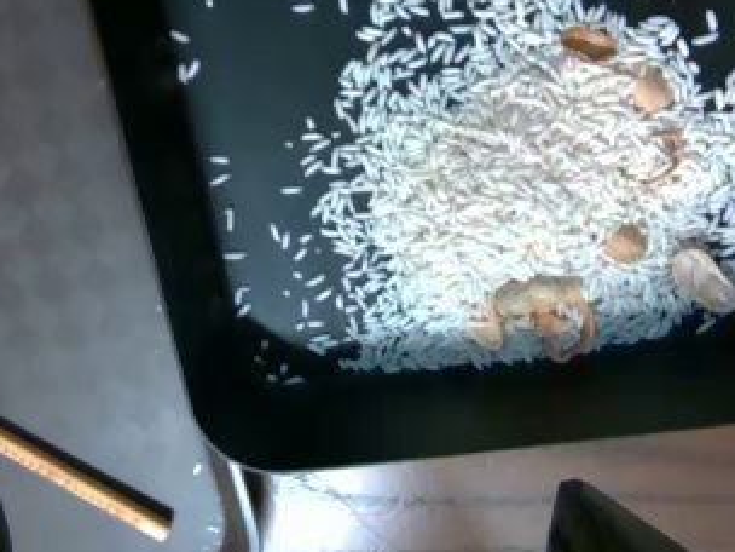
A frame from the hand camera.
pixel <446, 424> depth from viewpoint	10 inches
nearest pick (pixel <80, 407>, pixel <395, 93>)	Pixel <395, 93>
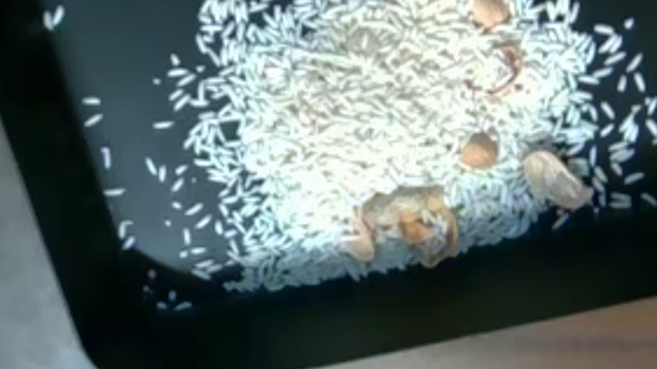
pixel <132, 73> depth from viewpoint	10 inches
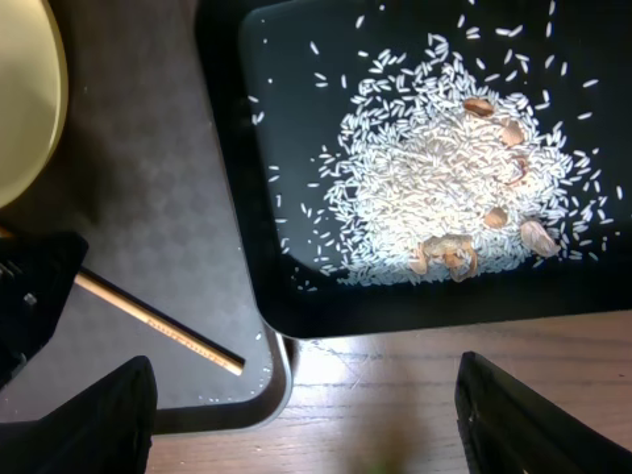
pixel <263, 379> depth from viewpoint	12 inches
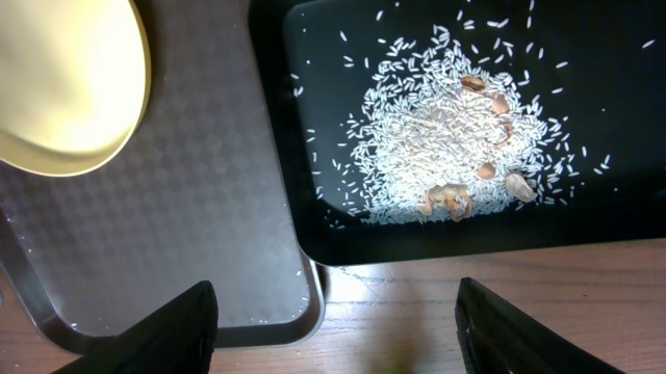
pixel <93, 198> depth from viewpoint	12 inches
